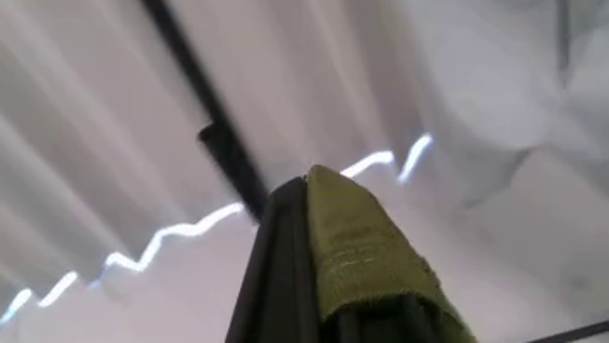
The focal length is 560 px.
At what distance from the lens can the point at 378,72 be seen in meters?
1.309

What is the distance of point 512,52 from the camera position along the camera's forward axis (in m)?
0.540

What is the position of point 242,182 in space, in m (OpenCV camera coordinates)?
(-0.067, 0.013, 0.589)

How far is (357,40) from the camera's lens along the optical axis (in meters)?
1.249

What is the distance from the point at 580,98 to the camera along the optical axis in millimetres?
484

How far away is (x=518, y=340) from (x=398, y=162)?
54.8 cm

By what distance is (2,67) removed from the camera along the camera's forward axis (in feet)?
3.882

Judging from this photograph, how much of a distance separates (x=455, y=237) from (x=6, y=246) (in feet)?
3.869

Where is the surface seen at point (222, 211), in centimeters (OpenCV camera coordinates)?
(-23.3, 11.4, 153.9)

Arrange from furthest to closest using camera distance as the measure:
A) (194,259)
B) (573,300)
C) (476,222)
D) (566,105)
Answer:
1. (194,259)
2. (476,222)
3. (573,300)
4. (566,105)

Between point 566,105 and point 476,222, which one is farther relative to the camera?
point 476,222

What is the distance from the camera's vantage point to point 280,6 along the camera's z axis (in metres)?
1.198

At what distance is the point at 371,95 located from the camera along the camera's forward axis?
1.334 m

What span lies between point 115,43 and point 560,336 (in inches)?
41.45

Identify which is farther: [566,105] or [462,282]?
[462,282]

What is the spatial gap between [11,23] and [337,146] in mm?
801

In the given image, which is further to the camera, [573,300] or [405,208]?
[405,208]

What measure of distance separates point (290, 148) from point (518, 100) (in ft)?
2.987

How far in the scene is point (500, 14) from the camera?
1.752ft

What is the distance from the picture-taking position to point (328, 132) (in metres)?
1.416

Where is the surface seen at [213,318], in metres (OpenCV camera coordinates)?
(-0.222, 0.357, 1.316)

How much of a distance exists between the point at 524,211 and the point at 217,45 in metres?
0.758

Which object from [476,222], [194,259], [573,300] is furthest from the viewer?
[194,259]
